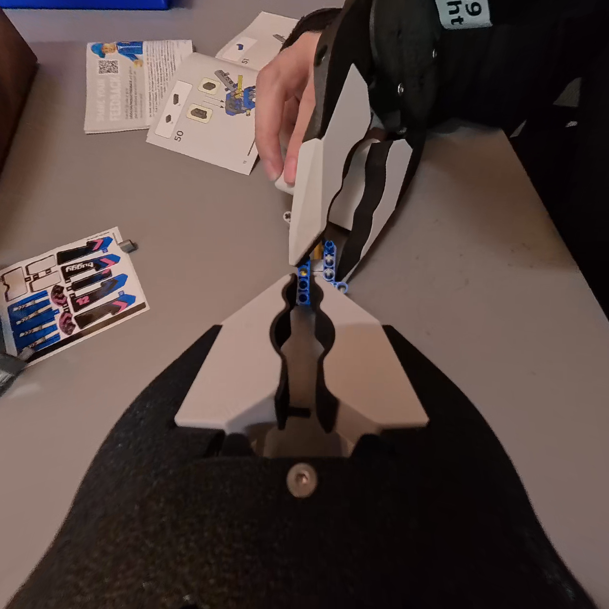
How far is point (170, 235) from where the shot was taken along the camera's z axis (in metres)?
0.197

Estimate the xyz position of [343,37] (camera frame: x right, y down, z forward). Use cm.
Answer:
(1.8, -12.6, 12.0)

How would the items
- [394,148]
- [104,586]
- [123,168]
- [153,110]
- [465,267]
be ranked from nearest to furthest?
[104,586] < [394,148] < [465,267] < [123,168] < [153,110]

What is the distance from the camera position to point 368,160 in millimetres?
169

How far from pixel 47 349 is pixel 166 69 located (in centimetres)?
29.0

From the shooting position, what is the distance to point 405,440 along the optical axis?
0.061 m

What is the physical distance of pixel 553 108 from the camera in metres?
0.245

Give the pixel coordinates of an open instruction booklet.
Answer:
(203, 112)

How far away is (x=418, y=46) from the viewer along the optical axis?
147mm

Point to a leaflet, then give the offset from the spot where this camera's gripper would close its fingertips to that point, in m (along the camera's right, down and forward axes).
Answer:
[114, 86], offset (-0.187, -0.201, 0.100)

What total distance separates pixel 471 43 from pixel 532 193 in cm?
13.1

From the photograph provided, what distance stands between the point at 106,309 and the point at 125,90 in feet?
0.761

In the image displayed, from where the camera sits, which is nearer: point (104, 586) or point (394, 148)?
point (104, 586)

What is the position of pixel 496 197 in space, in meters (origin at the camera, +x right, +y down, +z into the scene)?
(0.168, -0.094, 0.224)

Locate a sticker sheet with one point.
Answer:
(72,289)

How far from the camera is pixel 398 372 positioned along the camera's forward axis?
7.8 centimetres

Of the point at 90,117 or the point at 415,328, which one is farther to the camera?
the point at 90,117

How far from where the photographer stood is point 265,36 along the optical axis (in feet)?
0.995

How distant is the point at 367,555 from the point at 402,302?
16.0 centimetres

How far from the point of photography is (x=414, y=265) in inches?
7.69
